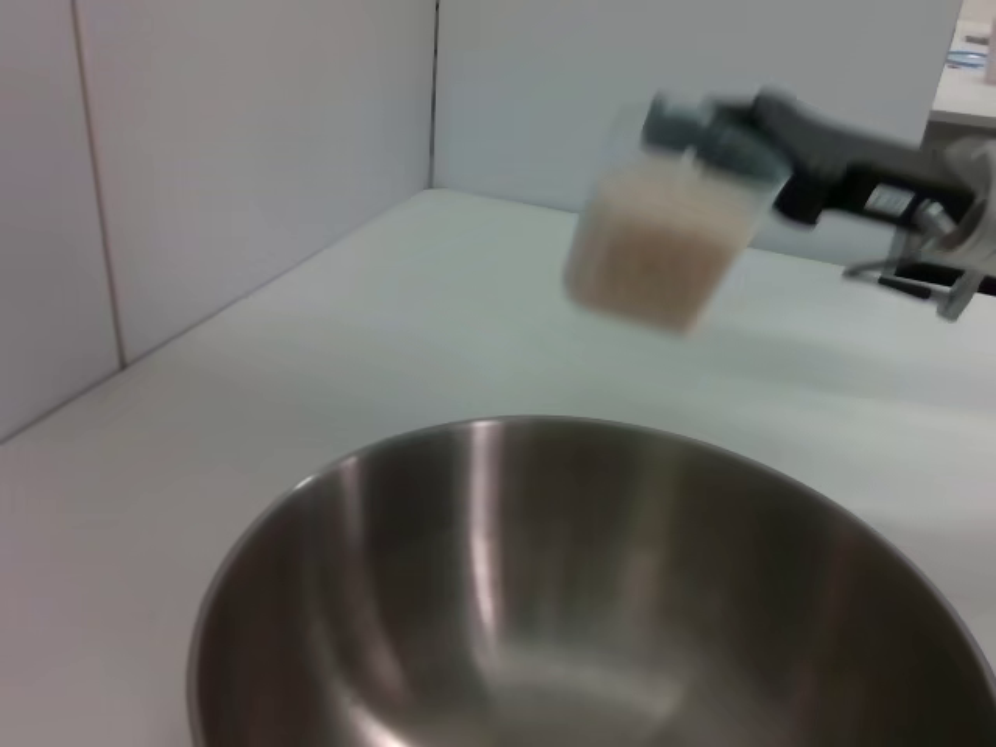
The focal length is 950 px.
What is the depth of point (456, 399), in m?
0.546
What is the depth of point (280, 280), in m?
0.670
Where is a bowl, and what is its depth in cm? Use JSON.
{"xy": [592, 624], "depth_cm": 37.4}
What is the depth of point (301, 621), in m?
0.309
